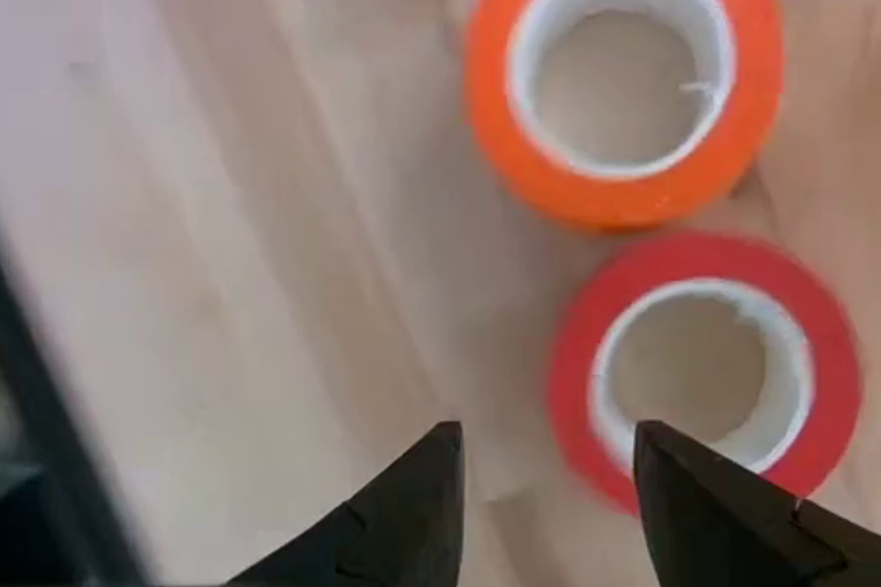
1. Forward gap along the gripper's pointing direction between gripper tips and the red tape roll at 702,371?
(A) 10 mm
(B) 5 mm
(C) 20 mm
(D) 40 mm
D
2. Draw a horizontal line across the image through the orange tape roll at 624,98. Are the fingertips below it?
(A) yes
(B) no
A
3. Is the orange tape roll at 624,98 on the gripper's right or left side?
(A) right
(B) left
A
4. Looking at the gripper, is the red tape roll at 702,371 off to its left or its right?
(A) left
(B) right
B
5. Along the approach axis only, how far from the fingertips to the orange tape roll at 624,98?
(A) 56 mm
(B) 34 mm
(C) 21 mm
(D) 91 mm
A
